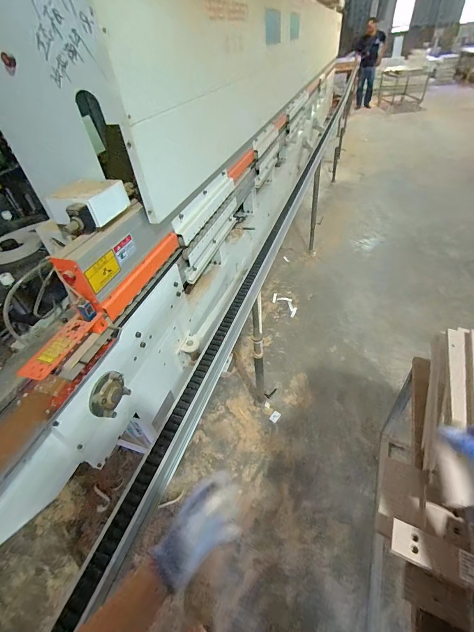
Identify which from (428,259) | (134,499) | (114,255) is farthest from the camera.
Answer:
(428,259)

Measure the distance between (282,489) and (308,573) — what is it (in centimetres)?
29.2

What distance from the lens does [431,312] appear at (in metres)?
1.81

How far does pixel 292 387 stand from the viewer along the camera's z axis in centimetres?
168.8

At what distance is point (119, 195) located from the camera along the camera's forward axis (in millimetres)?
851

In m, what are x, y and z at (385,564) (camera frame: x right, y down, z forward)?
(0.485, 0.806, 0.978)

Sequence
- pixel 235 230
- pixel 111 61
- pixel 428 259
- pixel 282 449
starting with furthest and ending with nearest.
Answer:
pixel 428 259 → pixel 235 230 → pixel 282 449 → pixel 111 61

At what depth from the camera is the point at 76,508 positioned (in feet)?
5.01

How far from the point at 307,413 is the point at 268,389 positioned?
0.24m

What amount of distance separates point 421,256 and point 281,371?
59.35 inches

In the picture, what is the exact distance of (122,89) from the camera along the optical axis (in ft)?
2.27

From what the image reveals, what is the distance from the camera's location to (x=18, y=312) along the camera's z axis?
1.44m

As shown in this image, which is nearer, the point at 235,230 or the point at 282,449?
the point at 282,449

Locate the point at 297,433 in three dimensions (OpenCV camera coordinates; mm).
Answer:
(310, 594, 1505)

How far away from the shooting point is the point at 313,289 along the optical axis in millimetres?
2279

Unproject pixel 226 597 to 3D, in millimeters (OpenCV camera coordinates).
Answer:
(-37, 1062, 1135)

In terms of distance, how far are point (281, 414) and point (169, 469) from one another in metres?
1.04

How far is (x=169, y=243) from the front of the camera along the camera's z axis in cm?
107.5

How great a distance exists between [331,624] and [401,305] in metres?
1.65

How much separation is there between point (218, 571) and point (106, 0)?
179.0 centimetres

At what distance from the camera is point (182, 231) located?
1.13m

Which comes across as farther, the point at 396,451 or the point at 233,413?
the point at 233,413

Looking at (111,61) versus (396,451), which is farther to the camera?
(396,451)
